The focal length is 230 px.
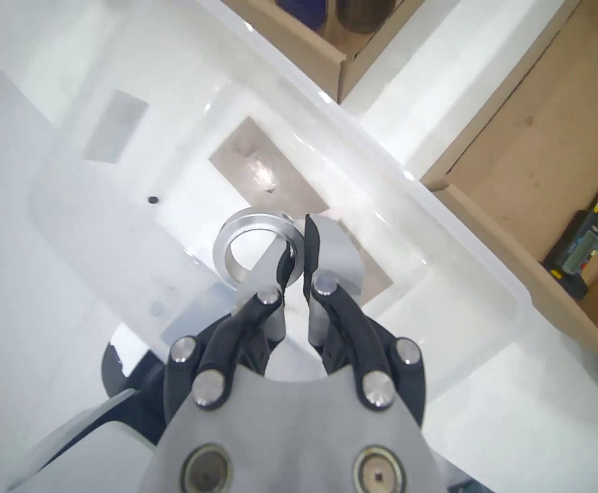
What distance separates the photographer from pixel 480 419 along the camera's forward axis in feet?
0.762

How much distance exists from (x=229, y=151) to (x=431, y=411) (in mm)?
353

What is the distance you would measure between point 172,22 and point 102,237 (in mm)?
176

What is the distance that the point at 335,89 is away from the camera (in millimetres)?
167

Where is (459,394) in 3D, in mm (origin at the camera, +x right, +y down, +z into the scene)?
(176, 171, 230)

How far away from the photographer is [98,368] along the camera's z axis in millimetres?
1013

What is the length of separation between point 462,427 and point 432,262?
203mm

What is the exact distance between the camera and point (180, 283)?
21.2cm

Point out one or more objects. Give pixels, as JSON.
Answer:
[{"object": "clear bin", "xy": [355, 154]}, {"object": "metal ring", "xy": [254, 217]}]

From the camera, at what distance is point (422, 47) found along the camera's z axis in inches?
7.25

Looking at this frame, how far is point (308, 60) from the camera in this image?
155 millimetres

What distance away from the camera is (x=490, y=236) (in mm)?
154

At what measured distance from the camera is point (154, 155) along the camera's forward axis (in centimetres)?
23.0

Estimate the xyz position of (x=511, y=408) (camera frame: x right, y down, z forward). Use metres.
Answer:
(0.239, 0.192, 0.226)

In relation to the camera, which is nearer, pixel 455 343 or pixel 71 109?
pixel 71 109

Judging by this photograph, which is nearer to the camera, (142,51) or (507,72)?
(142,51)

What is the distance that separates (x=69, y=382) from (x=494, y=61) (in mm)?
1921
